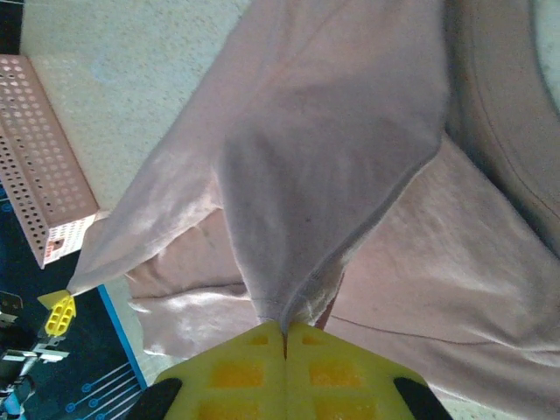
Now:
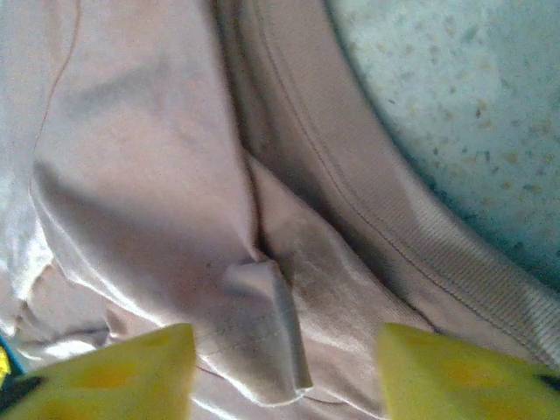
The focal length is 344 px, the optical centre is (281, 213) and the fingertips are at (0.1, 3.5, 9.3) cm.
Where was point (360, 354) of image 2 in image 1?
[510, 296]
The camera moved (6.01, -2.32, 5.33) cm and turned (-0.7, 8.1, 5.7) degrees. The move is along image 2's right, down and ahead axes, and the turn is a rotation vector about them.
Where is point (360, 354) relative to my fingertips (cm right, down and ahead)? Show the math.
Same point in image 1: (510, 296)
Lens distortion: small
Without the rotation = (510, 296) rotated by (0.7, -8.1, -5.7) degrees = (451, 266)
Shift in x = 451 - 360 = 91 px
Pixels from centre = 451 - 281 = 170 px
Depth = (focal length * move right - pixels from centre * move ahead) / shift = (344 * 6.01 - 170 * 5.33) / 91 = (2067.44 - 906.1) / 91 = 1161.34 / 91 = 12.8 cm
Right of the camera = (x - centre x) * depth / focal length = (360 - 281) * 12.8 / 344 = 2.9 cm
Down from the camera = (y - centre y) * depth / focal length = (354 - 213) * 12.8 / 344 = 5.2 cm
Offset = (right, down, depth) - fingertips = (2.9, 5.2, 12.8) - (0.1, 3.5, 9.3) = (2.8, 1.7, 3.5) cm
Between the fingers? no
